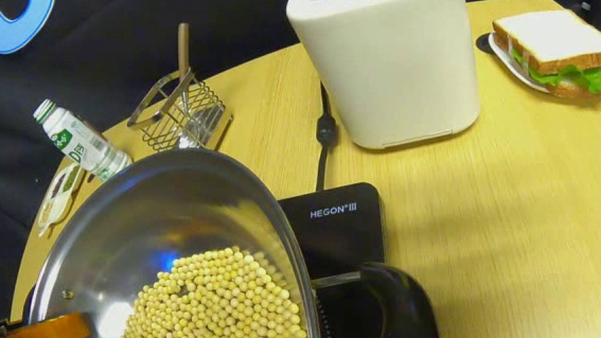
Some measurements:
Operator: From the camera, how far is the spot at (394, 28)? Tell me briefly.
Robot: I'd estimate 7.9 inches.
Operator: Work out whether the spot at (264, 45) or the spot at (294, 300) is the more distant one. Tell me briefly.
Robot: the spot at (264, 45)
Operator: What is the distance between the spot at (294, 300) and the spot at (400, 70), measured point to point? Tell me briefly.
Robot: 7.6 inches or so.
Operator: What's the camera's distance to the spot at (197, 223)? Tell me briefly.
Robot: Close to 9.9 inches.
